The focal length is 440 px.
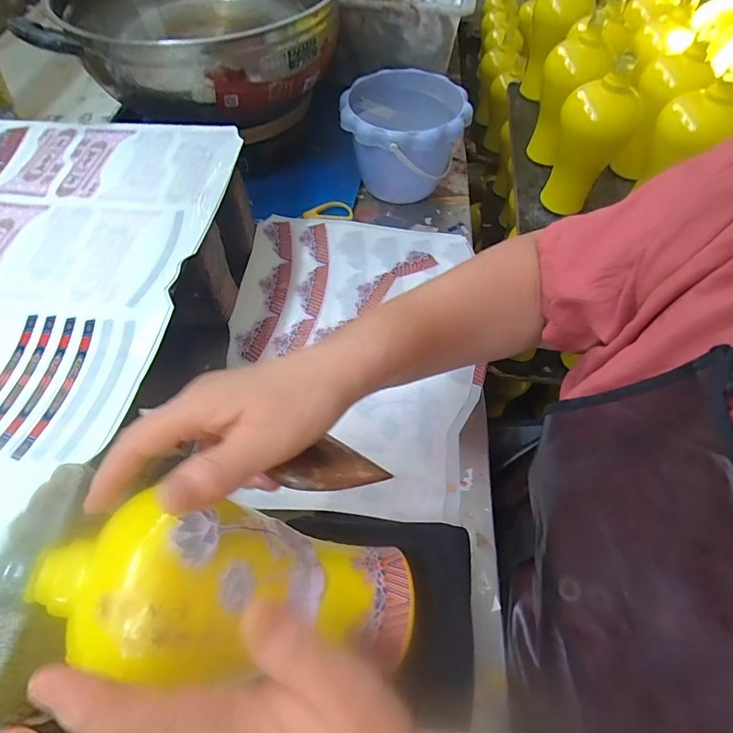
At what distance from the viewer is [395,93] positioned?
59.2 centimetres

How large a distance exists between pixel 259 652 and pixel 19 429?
0.225 meters

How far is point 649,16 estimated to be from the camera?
0.757m

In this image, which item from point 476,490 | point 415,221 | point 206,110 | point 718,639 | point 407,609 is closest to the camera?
point 718,639

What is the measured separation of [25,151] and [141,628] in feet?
1.599

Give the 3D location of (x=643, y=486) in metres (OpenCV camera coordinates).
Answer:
(0.136, 0.059, 0.216)

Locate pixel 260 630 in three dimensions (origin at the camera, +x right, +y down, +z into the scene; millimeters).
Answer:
(-43, 108, 181)

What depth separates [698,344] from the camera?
21.3 cm

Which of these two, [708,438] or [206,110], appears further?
[206,110]

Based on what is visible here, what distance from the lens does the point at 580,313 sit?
0.303 metres

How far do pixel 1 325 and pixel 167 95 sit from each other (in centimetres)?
29.7

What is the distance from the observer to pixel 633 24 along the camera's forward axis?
769 mm

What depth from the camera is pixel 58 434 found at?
28.8 centimetres

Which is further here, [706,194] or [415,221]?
[415,221]

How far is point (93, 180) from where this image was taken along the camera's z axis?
422 millimetres

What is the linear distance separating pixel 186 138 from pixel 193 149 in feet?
0.075

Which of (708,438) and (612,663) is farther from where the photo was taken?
(612,663)

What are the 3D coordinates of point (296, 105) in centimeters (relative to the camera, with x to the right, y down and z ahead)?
(-8.6, -31.8, 54.1)

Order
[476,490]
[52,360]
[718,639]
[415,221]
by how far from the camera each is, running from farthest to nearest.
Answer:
1. [415,221]
2. [476,490]
3. [52,360]
4. [718,639]

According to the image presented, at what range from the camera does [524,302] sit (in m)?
0.318

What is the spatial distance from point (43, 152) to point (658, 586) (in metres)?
0.608

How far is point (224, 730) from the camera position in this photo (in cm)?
16.5

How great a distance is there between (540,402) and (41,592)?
94.8 centimetres
